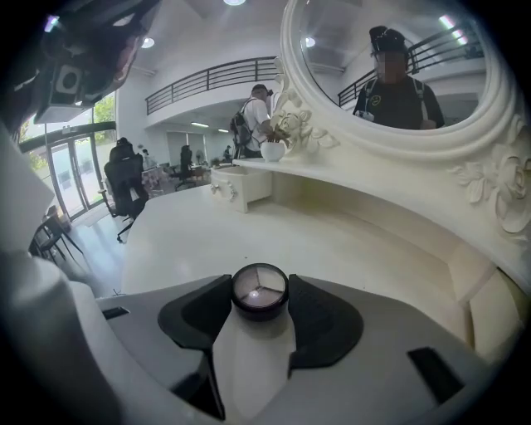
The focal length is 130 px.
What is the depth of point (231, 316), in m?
0.10
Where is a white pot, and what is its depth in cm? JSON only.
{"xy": [273, 150], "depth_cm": 27.5}
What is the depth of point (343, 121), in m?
0.20
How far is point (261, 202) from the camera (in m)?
0.29
